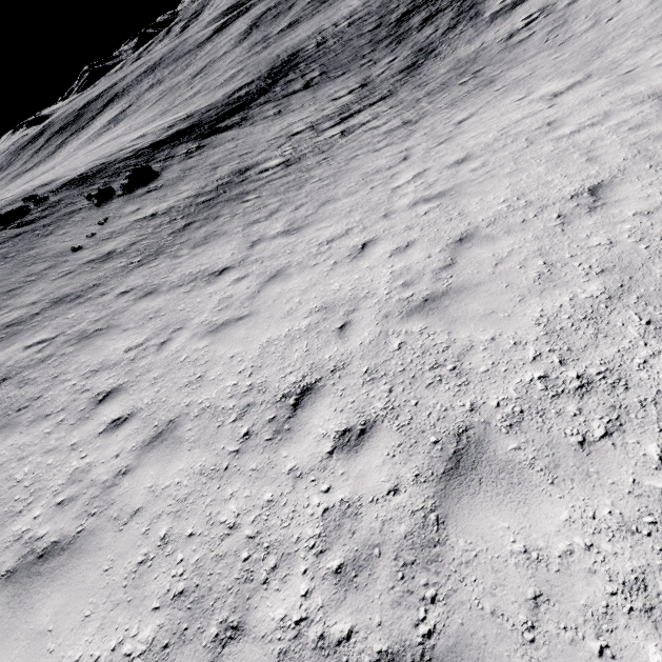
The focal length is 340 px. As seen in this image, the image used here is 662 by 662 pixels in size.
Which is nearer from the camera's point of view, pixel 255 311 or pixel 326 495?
pixel 326 495

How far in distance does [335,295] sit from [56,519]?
5.17 metres

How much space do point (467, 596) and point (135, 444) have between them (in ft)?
15.2

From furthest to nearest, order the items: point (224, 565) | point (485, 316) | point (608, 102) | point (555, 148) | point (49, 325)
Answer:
point (49, 325) → point (608, 102) → point (555, 148) → point (485, 316) → point (224, 565)

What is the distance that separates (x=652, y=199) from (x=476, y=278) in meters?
2.75

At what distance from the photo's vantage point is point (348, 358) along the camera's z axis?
4846 millimetres

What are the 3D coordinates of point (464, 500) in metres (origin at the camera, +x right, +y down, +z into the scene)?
(1.14, 1.45, 2.89)

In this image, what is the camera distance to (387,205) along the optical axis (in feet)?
28.8

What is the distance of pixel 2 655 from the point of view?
3.27 meters

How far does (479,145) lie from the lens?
9.34 meters

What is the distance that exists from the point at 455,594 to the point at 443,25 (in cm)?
2949

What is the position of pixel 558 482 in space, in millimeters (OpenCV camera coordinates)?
(1839, 1227, 2733)

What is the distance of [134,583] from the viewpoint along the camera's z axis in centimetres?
339

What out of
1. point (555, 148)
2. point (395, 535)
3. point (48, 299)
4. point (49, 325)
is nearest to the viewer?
point (395, 535)

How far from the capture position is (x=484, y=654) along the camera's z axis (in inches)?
85.8

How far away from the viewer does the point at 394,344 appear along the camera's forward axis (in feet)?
15.4

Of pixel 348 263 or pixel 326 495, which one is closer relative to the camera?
pixel 326 495

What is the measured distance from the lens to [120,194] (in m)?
20.0

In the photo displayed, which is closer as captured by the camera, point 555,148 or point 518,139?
point 555,148

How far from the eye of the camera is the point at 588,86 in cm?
932

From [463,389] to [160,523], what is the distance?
3.72 m

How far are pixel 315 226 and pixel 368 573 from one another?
8.35 metres

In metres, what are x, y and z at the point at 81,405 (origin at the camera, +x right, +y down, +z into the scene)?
(-4.63, 1.39, 6.25)
